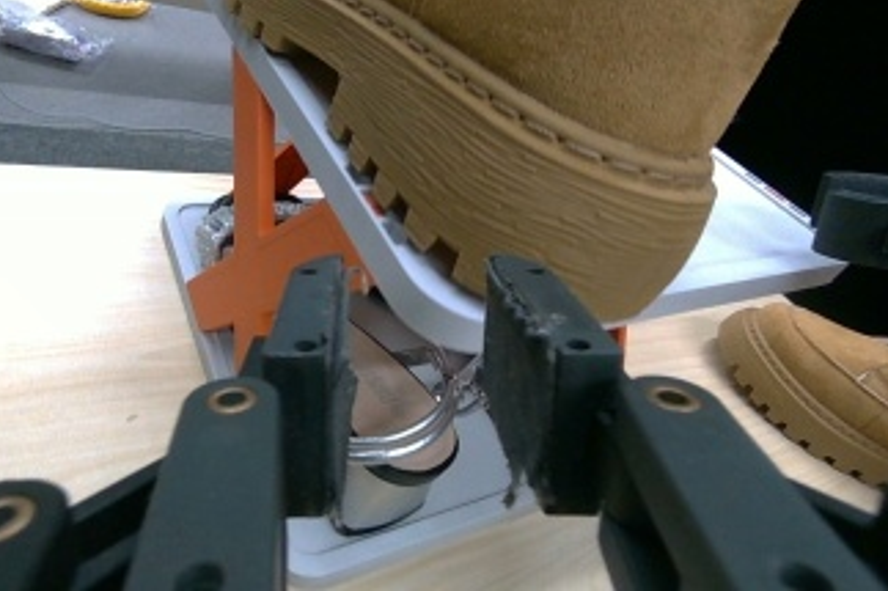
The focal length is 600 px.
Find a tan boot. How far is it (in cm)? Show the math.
Location: (853, 391)
Endpoints: (825, 460), (850, 330)
Size in the image = √((850 - 825)² + (460 - 330)²) = 132 px
Real size ≈ 9.8 cm
Distance = focal length · real size / size in the image = 600 · 9.8 / 132 = 44.5 cm
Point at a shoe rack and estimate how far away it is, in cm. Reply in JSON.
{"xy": [754, 262], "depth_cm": 22.8}
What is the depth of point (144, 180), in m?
0.421
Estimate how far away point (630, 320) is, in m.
0.163
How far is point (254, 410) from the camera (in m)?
0.067
